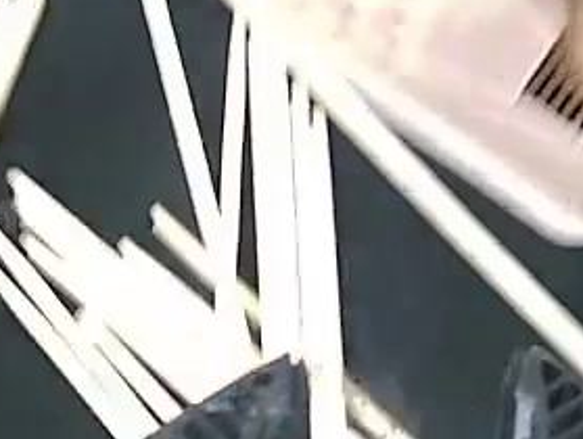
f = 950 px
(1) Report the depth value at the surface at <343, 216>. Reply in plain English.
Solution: Depth: 27.9 cm.
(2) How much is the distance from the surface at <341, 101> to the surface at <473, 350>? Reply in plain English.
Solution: Straight line: 8.4 cm.
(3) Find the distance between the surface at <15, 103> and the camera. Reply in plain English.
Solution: Maybe 28.4 cm.
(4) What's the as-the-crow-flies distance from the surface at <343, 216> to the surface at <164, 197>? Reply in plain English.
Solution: ~5.3 cm
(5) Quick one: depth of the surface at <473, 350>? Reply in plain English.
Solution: That's 27.3 cm.
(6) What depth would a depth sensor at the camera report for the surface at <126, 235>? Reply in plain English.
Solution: 27.8 cm from the camera.
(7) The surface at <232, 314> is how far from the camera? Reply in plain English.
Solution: About 27.5 cm.
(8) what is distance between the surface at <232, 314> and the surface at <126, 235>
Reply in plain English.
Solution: roughly 3.8 cm
